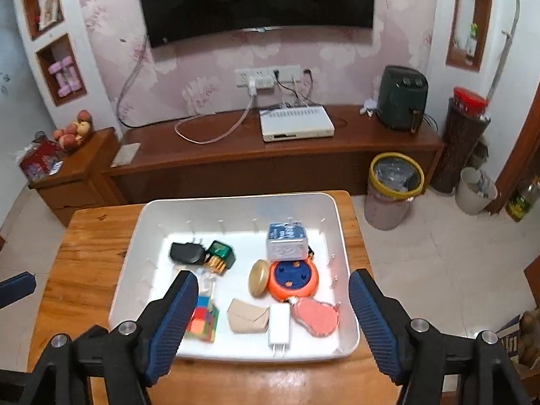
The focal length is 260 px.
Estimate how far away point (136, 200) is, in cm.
128.7
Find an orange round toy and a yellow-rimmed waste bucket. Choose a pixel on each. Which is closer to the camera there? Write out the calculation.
Orange round toy: at (297, 277), depth ≈ 35.8 cm
Yellow-rimmed waste bucket: at (396, 182), depth ≈ 107.0 cm
Compare the depths: 35.8 < 107.0
Answer: orange round toy
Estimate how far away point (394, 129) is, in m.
1.15
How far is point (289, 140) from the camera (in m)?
1.11
